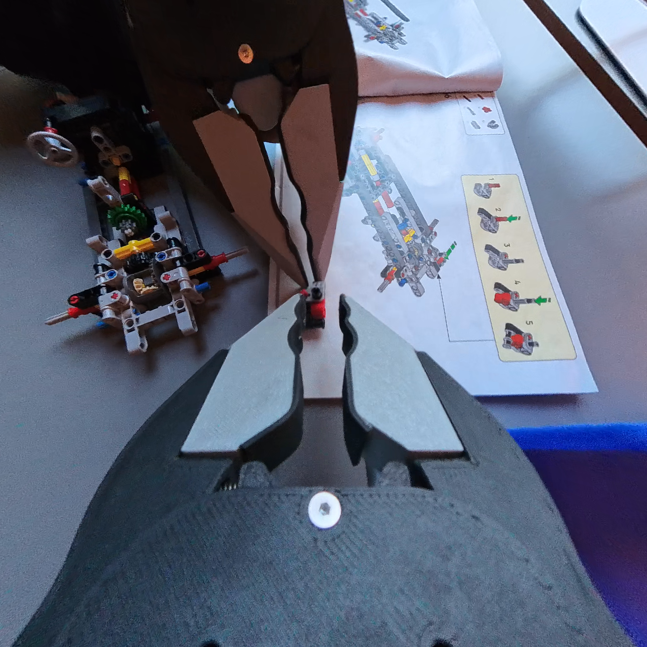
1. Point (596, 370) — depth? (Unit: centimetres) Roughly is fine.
Roughly 17 cm from the viewpoint.
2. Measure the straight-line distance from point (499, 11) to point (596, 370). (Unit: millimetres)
They're about 368 mm apart.
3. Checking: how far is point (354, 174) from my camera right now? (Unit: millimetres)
Depth: 217 mm.
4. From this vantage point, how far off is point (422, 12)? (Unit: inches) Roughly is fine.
I'd say 11 in.
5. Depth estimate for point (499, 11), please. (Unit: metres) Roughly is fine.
Looks like 0.28 m.
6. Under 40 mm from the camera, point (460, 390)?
no
